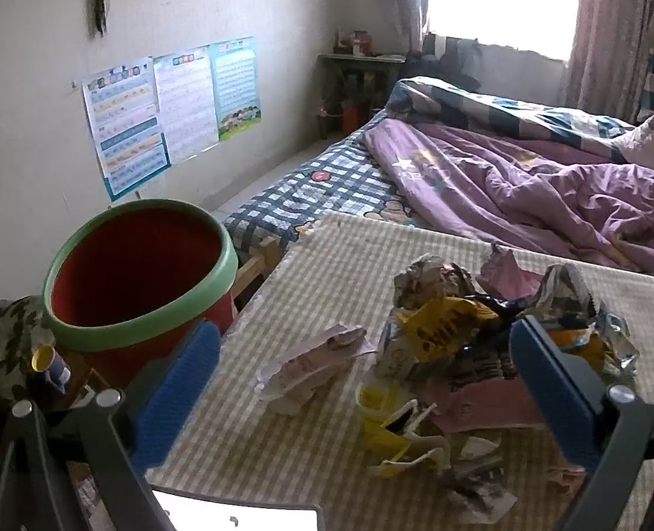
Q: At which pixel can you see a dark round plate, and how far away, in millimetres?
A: I can't see the dark round plate here.
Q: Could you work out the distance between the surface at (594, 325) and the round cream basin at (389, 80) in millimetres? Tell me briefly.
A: I can't tell, because I don't see any round cream basin.
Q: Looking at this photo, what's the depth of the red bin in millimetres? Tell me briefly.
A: Roughly 469 mm from the viewpoint.
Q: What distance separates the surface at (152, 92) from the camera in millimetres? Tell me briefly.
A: Around 1405 mm.
